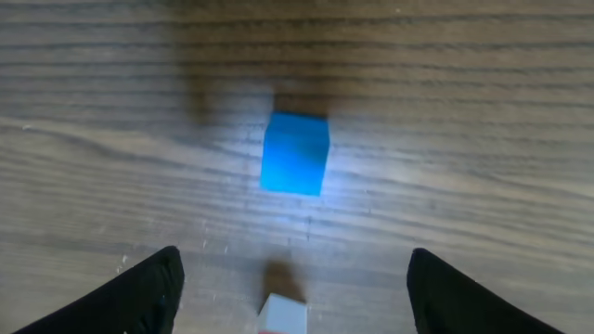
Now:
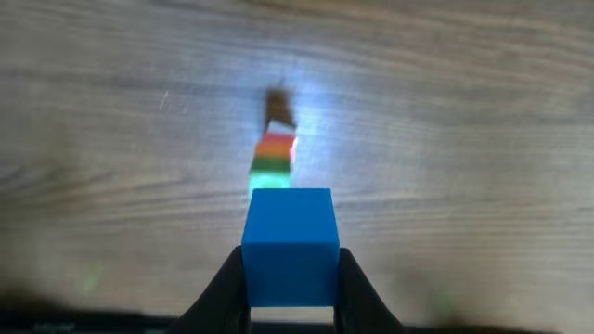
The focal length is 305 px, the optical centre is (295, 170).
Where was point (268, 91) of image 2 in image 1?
[268, 262]
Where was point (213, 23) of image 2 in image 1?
[188, 181]
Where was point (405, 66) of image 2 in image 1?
[472, 242]
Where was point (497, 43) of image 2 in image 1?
out of view
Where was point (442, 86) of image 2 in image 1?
[524, 267]
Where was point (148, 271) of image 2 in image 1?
out of view
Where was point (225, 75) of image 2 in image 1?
[205, 242]
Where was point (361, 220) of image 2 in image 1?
out of view
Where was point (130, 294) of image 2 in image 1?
out of view
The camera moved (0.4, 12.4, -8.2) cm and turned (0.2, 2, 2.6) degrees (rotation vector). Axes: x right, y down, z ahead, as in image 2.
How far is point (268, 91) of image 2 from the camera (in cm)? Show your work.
Same point in image 1: (268, 262)
Lens distortion: small
Corrected for the turn = (268, 262) rotated by (-0.2, -2, -2.6) degrees = (261, 265)
Shift in y = 265 - 91 = 174 px
Pixels from centre = 265 - 170 = 95 px
Depth = (focal length · move down - pixels from centre · move ahead) / shift = (305 · 12.4 - 95 · (-8.2)) / 174 = (3782 - (-779)) / 174 = 4561 / 174 = 26.2 cm
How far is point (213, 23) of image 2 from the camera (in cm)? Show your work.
Same point in image 1: (188, 181)
Lens distortion: small
Corrected for the turn = (188, 181) rotated by (-0.2, -2, -2.6) degrees = (177, 187)
Shift in y = 187 - 23 = 164 px
Pixels from centre = 187 - 170 = 17 px
Depth = (focal length · move down - pixels from centre · move ahead) / shift = (305 · 12.4 - 17 · (-8.2)) / 164 = (3782 - (-139.4)) / 164 = 3921.4 / 164 = 23.9 cm
